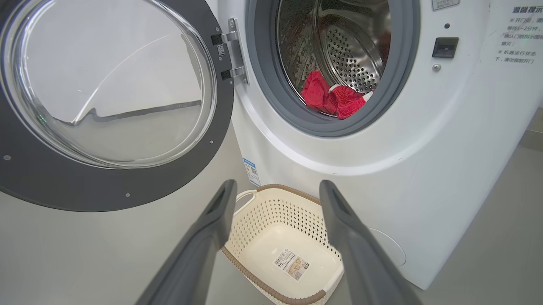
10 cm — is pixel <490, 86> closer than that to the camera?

No

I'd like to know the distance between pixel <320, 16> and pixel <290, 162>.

I get 432 mm.

